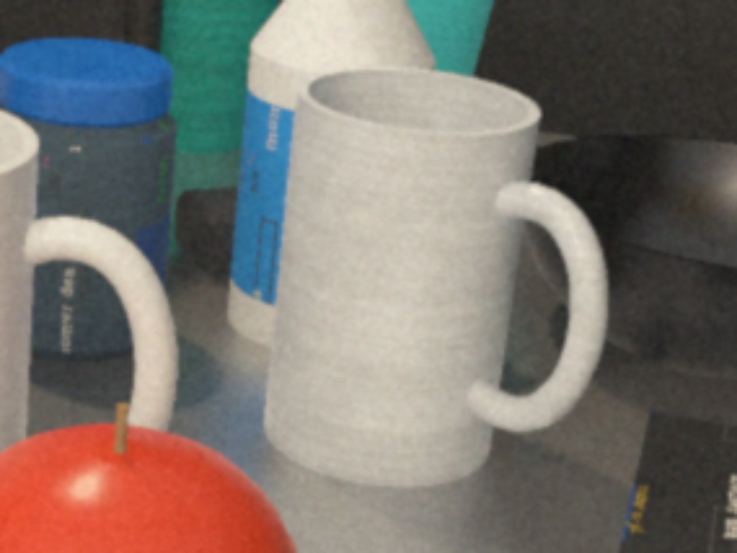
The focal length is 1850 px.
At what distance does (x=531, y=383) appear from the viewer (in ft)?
2.03

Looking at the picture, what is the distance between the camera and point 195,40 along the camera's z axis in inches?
31.25

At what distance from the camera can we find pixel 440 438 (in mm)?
537

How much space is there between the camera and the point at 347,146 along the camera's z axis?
507 mm

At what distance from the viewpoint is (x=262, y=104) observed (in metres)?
0.60

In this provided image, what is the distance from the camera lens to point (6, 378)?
428 millimetres

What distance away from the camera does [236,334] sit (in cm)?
63.1

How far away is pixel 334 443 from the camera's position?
536 millimetres
